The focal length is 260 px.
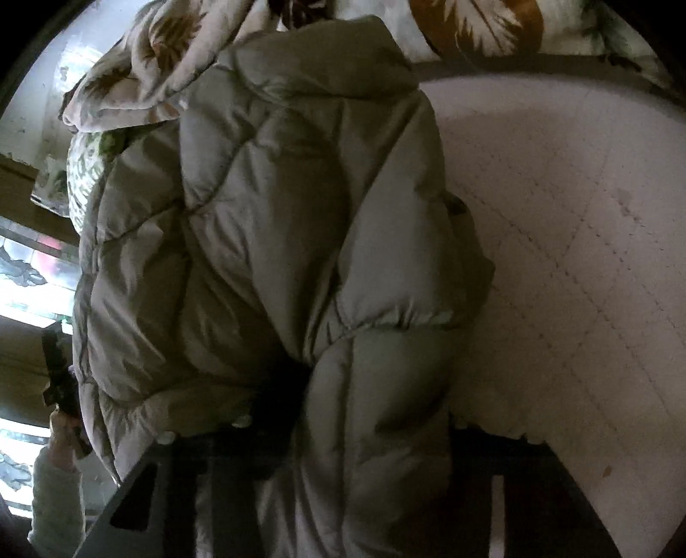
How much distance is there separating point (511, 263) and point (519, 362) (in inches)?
2.08

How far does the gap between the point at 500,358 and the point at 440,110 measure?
0.617 ft

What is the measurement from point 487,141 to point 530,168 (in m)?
0.037

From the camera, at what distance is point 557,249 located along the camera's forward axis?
0.362 ft

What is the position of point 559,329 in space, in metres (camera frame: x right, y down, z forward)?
(0.110, 0.015, 0.103)

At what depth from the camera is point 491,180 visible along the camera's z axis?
13.5cm

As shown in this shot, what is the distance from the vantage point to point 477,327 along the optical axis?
0.126 m

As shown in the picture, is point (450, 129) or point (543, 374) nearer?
point (543, 374)

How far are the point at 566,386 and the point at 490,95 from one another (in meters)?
0.220

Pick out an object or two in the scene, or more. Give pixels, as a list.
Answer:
- leaf-print blanket (471, 25)

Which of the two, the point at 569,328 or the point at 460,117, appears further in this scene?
the point at 460,117

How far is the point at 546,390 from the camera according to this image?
0.100 m

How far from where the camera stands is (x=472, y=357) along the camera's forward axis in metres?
0.124

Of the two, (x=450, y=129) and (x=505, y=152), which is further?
(x=450, y=129)

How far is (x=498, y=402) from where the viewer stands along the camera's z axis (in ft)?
0.368

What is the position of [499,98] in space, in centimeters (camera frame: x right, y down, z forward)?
(12.4, -16.5, 14.0)

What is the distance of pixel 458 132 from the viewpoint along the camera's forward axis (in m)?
0.151

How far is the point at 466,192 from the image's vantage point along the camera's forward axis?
0.142 m
